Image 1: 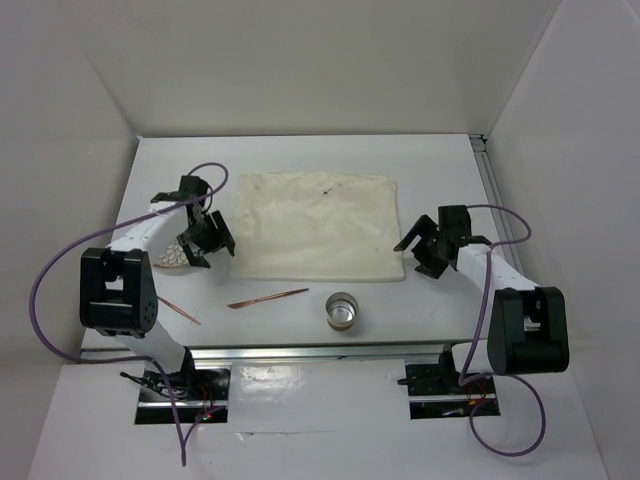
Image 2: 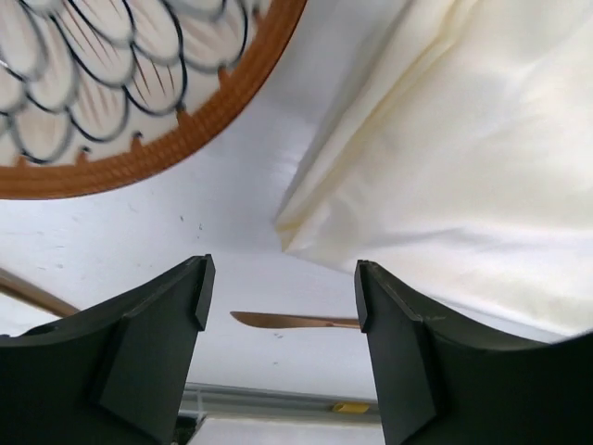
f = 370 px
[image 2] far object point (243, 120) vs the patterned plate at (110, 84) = point (243, 120)
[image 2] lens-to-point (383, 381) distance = 11.1 cm
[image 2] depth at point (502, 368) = 4.7 cm
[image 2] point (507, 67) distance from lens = 16.0 cm
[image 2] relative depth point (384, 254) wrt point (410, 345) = 15.3 cm
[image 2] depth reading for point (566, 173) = 21.0 cm
